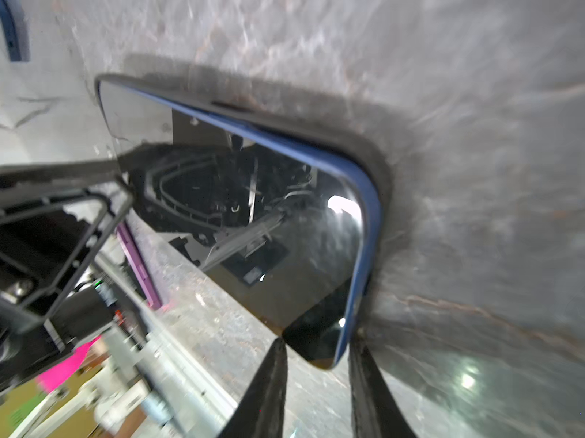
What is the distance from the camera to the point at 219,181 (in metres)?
0.094

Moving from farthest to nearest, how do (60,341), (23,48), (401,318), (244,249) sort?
1. (60,341)
2. (23,48)
3. (244,249)
4. (401,318)

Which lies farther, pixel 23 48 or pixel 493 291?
pixel 23 48

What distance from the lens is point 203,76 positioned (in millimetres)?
95

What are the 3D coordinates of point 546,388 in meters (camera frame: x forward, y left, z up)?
(0.056, -0.062, -0.039)

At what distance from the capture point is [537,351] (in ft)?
0.177

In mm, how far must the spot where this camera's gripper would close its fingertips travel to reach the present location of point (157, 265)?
192

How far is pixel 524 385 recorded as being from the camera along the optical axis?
0.193 feet

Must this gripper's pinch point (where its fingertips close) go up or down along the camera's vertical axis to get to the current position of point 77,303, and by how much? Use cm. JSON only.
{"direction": "down", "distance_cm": 6.7}

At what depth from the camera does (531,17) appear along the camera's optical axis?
0.035 meters

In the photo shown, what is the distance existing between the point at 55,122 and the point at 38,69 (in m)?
0.050

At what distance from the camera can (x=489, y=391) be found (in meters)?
0.066

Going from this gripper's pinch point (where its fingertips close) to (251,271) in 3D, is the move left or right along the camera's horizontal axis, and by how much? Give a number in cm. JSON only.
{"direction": "left", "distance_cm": 2.5}

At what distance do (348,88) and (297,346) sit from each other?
0.093 metres

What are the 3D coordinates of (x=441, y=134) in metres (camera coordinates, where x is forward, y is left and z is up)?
(0.050, -0.033, 0.017)

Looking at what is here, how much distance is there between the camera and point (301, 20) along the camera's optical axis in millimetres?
61

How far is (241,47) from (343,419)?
0.520 ft

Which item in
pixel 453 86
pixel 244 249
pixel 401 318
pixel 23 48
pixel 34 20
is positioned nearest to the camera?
pixel 453 86

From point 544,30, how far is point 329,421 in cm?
16.8

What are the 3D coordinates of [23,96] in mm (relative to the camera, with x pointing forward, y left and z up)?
(327, 318, 138)

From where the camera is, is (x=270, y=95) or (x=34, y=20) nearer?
(x=270, y=95)

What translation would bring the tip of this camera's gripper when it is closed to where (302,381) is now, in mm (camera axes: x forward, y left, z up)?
(44, 2, -37)

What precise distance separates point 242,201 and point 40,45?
244 millimetres

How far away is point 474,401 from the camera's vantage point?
2.79 inches

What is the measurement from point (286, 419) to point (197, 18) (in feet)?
0.711

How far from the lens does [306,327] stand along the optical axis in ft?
0.316

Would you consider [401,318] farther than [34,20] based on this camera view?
No
